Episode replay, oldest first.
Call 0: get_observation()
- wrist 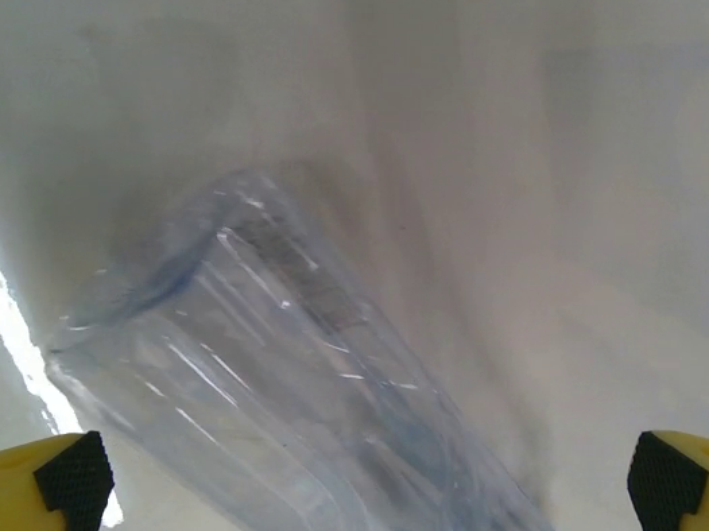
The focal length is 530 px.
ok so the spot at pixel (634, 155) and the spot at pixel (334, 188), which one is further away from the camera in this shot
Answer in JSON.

{"estimate": "spot at pixel (634, 155)"}

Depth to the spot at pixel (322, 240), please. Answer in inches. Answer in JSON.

{"estimate_in": 5.5}

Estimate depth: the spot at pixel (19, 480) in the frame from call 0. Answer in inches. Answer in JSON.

{"estimate_in": 2.9}

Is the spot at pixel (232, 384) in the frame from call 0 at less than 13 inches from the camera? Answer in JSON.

{"estimate": true}

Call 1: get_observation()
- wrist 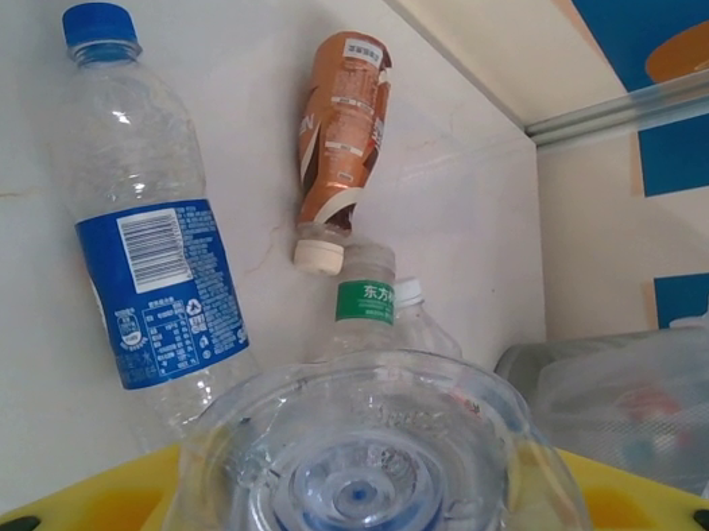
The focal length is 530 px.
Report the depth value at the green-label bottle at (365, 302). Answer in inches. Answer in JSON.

{"estimate_in": 13.8}

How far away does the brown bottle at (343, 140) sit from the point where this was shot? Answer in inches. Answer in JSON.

{"estimate_in": 13.6}

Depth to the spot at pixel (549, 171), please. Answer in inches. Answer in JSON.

{"estimate_in": 31.0}

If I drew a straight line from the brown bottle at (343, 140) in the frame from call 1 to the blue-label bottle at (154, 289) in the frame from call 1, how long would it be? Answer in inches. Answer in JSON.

{"estimate_in": 6.7}

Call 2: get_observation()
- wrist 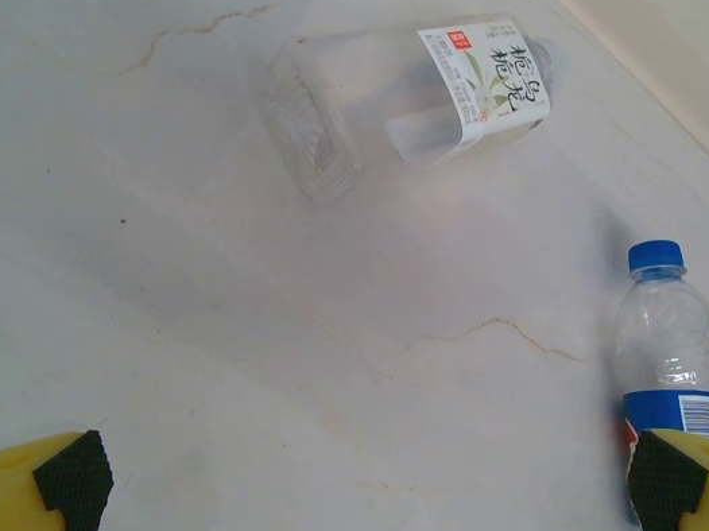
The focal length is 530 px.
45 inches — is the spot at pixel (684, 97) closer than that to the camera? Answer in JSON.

{"estimate": true}

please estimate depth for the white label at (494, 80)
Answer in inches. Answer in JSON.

{"estimate_in": 10.7}

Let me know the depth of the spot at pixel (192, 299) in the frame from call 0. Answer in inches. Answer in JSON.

{"estimate_in": 5.2}

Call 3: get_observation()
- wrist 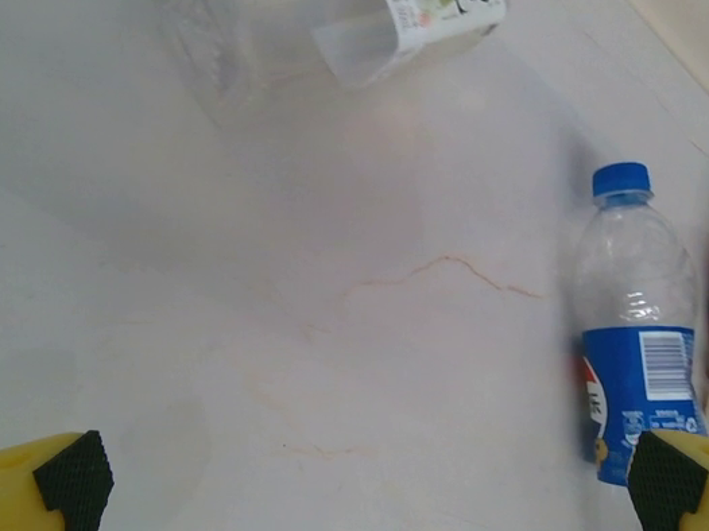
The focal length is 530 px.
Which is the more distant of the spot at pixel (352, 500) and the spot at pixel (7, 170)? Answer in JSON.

{"estimate": "spot at pixel (352, 500)"}

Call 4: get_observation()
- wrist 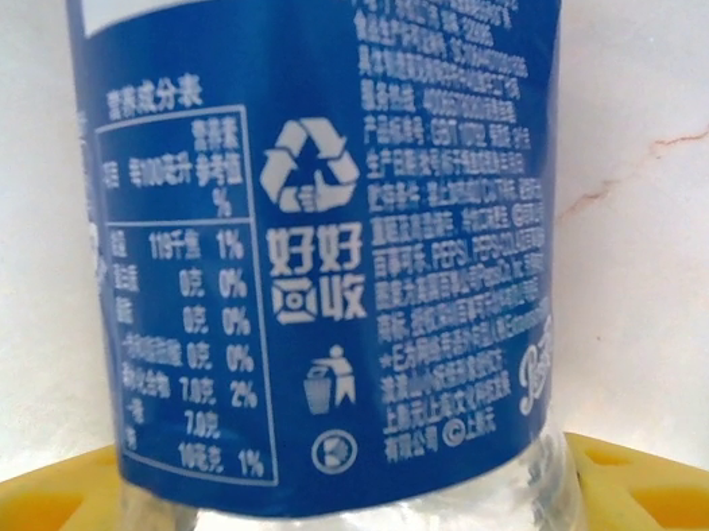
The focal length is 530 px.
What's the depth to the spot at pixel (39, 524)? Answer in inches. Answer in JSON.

{"estimate_in": 2.7}

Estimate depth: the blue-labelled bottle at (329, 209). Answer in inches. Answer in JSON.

{"estimate_in": 2.0}

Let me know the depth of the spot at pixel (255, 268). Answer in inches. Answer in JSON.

{"estimate_in": 2.0}

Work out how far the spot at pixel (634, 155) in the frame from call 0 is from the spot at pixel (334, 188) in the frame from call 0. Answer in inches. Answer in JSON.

{"estimate_in": 3.8}

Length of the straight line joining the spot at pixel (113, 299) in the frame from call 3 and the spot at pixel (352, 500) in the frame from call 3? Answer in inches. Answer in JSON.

{"estimate_in": 4.7}

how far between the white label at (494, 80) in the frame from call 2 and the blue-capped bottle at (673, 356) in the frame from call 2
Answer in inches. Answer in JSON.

{"estimate_in": 7.0}

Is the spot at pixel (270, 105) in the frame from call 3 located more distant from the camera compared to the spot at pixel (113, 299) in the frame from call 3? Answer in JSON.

{"estimate": true}

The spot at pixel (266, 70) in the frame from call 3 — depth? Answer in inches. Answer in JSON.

{"estimate_in": 9.1}

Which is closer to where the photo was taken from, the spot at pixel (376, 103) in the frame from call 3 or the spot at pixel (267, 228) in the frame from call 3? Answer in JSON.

{"estimate": "spot at pixel (267, 228) in the frame from call 3"}

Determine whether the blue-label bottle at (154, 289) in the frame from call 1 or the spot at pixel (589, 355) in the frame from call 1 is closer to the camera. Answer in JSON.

{"estimate": "blue-label bottle at (154, 289) in the frame from call 1"}

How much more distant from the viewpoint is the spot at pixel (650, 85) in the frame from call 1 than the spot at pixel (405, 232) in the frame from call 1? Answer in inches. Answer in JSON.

{"estimate_in": 8.2}

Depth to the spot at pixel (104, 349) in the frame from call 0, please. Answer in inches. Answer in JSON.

{"estimate_in": 5.1}

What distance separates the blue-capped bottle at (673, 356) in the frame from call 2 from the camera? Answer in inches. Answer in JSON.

{"estimate_in": 11.3}

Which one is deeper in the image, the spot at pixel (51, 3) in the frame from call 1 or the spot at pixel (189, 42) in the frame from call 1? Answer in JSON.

{"estimate": "spot at pixel (189, 42) in the frame from call 1"}

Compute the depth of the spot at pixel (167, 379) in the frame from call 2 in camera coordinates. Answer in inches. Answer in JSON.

{"estimate_in": 7.9}

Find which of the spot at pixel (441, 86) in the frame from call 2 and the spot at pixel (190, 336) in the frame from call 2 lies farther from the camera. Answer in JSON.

{"estimate": "spot at pixel (441, 86) in the frame from call 2"}

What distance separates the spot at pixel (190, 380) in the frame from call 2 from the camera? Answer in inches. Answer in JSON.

{"estimate_in": 8.1}

